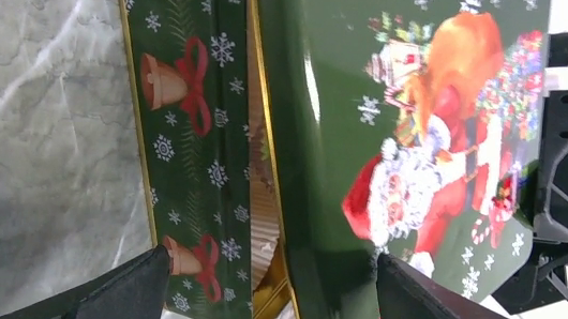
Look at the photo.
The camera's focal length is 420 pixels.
If the arm jogs its gripper a bit to the right in the camera image, does that move it toward or away from the lid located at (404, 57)?
Toward.
Moving sideways at a steady speed, the lid would exit the picture slowest by heading which way, right or left?
Left.
